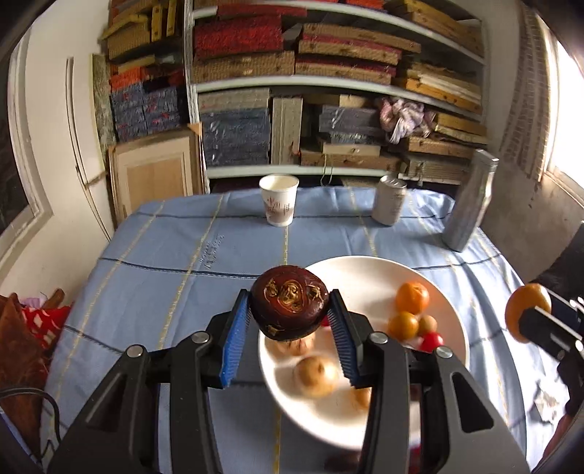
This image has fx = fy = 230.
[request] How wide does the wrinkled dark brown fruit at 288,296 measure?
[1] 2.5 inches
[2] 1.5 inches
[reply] [2] 1.5 inches
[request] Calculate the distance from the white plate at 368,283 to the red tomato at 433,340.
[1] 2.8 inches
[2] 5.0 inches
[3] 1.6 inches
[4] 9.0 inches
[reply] [2] 5.0 inches
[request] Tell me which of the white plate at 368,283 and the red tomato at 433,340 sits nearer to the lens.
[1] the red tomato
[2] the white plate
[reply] [1] the red tomato
